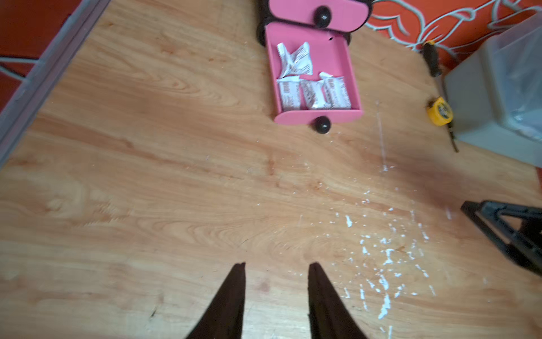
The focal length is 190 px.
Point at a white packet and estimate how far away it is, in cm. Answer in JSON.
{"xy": [296, 61], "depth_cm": 36.2}
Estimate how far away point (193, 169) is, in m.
0.28
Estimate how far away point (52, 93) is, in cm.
26.0
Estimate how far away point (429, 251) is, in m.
0.36
